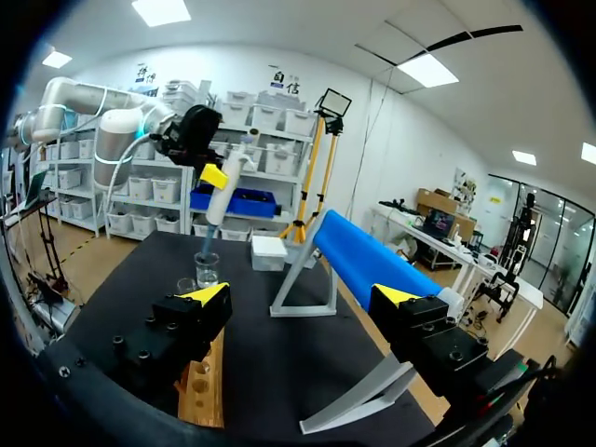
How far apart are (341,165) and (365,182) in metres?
0.457

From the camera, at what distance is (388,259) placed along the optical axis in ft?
0.629

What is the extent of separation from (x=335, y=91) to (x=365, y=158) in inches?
50.36

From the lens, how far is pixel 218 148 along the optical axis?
1650mm

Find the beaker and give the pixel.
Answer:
[207,269]

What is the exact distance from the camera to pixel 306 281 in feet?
1.919

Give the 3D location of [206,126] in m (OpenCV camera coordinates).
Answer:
(-0.168, -0.161, 0.290)

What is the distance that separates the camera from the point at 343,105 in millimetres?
1582

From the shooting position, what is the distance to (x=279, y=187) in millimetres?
2424

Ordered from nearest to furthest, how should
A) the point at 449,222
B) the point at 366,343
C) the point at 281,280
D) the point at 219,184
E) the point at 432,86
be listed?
the point at 219,184 < the point at 366,343 < the point at 281,280 < the point at 449,222 < the point at 432,86

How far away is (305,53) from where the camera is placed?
1900 mm

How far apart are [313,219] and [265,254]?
1.600 m

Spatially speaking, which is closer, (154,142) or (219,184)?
(219,184)

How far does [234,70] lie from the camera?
5.951 feet

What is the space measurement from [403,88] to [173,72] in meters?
3.199

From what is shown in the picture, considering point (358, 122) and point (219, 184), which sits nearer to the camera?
point (219, 184)

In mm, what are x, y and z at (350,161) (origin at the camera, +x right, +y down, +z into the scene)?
(651, -748, 2508)

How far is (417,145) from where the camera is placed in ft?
8.814
